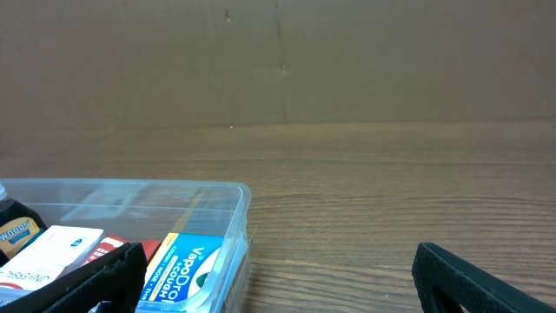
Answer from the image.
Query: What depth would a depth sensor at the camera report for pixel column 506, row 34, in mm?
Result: 491 millimetres
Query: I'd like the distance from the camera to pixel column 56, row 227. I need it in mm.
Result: 334 millimetres
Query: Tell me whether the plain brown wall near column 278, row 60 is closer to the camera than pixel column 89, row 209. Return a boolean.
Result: False
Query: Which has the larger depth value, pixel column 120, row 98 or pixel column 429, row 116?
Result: Pixel column 120, row 98
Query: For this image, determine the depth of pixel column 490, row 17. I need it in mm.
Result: 483 millimetres
